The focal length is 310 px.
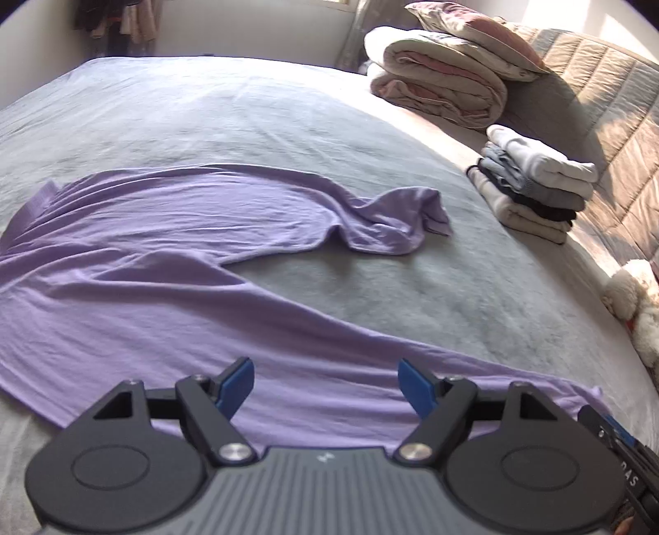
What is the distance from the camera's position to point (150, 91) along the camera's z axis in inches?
22.63

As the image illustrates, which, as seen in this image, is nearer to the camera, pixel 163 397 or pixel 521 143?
pixel 163 397

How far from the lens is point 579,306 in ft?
1.172

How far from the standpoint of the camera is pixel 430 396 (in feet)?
0.340

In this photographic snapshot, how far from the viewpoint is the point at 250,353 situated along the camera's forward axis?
0.202m

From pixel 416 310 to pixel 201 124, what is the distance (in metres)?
0.470

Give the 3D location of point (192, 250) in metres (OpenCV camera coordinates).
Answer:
(-0.108, -0.032, 0.234)

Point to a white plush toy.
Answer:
[634, 305]

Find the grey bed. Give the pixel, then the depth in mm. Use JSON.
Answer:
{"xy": [247, 124], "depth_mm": 487}

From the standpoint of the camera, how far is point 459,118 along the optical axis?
915mm

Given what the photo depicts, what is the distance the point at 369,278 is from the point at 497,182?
36.5cm

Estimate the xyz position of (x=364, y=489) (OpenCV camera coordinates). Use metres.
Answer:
(0.007, 0.038, 0.049)

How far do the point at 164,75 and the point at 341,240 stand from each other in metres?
0.932

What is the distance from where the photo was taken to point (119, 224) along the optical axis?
0.835 ft

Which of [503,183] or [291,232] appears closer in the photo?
[291,232]

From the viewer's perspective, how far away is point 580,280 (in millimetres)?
415

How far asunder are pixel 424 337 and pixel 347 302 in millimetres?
73

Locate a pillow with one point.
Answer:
(479, 32)

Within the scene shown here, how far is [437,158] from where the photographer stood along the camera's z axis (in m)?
0.584

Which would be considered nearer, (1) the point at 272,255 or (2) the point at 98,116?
(1) the point at 272,255
